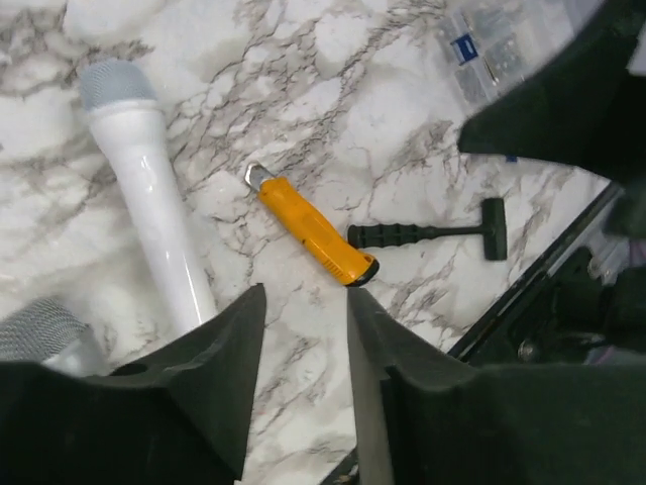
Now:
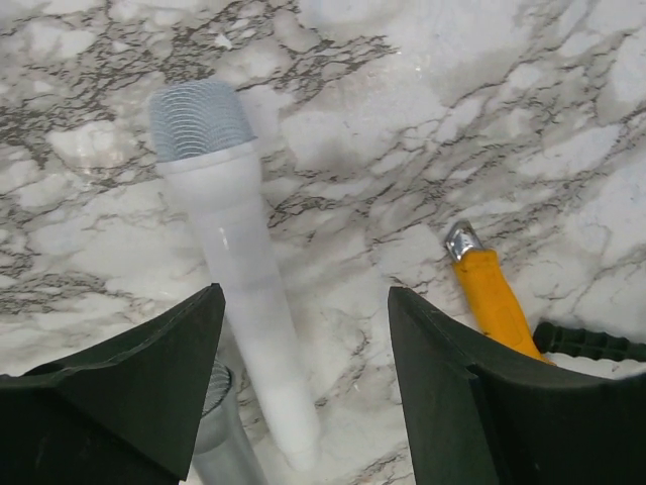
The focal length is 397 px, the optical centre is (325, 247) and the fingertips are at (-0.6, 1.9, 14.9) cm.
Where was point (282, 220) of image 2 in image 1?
[101, 189]
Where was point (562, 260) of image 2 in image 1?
[343, 177]
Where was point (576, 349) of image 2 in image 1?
[380, 238]
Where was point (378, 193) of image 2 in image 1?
[176, 153]
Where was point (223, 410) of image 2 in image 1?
[85, 344]
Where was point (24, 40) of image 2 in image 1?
out of view
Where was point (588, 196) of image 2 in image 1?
[340, 128]
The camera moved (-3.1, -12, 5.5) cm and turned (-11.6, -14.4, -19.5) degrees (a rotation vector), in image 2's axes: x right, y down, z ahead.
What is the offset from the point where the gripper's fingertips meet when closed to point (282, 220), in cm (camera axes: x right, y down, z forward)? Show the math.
Match in image 1: (101, 189)
Lens distortion: small
Without the rotation = (101, 189) rotated by (11.6, 14.4, 19.5) degrees = (250, 60)
Parallax in y = 60 − 220 = -160 px
Pixels from centre = 60 − 247 = -187 px
Depth = (focal length × move down − pixels from centre × move ahead) ÷ parallax = (397 × (-12) − (-187) × 5.5) ÷ (-160) = (-4764 − (-1028.5)) ÷ (-160) = -3735.5 ÷ (-160) = 23.3 cm
Right of the camera = (x − centre x) × depth ÷ focal length = (282 − 325) × 23.3 ÷ 397 = -2.5 cm
Down from the camera = (y − centre y) × depth ÷ focal length = (220 − 247) × 23.3 ÷ 397 = -1.6 cm
From the fingertips = (right, down, depth) − fingertips = (-2.5, -1.6, 23.3) − (-0.6, 1.9, 14.9) = (-1.9, -3.5, 8.4) cm
Would closing now pinch that exact spot? no
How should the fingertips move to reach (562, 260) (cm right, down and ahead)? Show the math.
Match in image 1: (343, 177)
Lens distortion: small
Without the rotation = (343, 177) rotated by (11.6, 14.4, 19.5) degrees = (489, 114)
Parallax in y = 114 − 260 = -146 px
Pixels from centre = 114 − 247 = -133 px
Depth = (focal length × move down − pixels from centre × move ahead) ÷ parallax = (397 × (-12) − (-133) × 5.5) ÷ (-146) = (-4764 − (-731.5)) ÷ (-146) = -4032.5 ÷ (-146) = 27.6 cm
Right of the camera ≈ 16.7 cm
Down from the camera ≈ 0.9 cm
From the fingertips = (right, down, depth) − fingertips = (16.7, 0.9, 27.6) − (-0.6, 1.9, 14.9) = (17.3, -1.0, 12.7) cm
Would closing now pinch that exact spot? no
